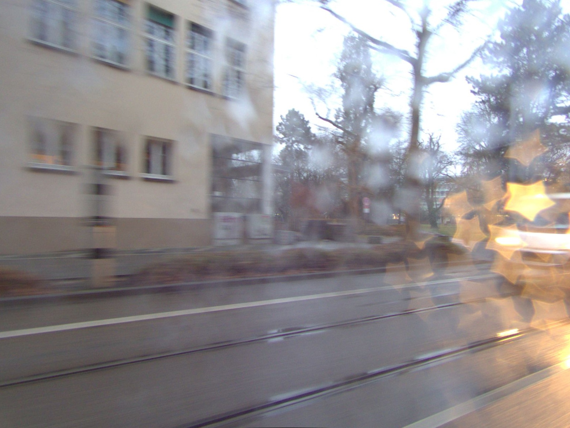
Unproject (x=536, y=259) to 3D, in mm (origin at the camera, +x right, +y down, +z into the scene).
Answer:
(5516, 957, 7609)

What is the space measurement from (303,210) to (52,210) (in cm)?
2510

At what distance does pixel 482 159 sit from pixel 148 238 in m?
33.0

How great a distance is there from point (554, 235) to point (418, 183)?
15.1 feet

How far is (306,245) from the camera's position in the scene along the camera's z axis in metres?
9.59

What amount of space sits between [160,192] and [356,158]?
21.9m

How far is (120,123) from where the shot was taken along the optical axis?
499 inches

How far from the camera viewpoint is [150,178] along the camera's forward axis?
1342 cm

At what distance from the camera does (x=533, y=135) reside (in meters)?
32.5

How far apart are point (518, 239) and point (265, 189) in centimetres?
1130

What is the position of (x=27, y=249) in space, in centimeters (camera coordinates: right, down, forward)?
(-788, 103, 1086)

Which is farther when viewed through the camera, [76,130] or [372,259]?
[76,130]

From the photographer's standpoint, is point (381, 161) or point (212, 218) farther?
point (381, 161)

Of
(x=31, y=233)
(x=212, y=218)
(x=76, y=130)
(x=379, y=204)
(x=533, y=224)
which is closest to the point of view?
(x=533, y=224)

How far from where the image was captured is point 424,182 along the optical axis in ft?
38.0

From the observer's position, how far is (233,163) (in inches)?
775

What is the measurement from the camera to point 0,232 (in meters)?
10.5

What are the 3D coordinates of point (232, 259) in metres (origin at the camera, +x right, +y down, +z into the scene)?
(-1.22, 1.02, 8.24)

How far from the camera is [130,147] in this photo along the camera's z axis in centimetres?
1291

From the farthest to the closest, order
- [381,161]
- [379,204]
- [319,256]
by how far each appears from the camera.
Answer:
1. [379,204]
2. [381,161]
3. [319,256]

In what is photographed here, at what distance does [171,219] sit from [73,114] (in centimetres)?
478

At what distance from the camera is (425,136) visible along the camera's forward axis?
11.2 meters

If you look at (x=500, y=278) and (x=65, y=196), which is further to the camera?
(x=65, y=196)
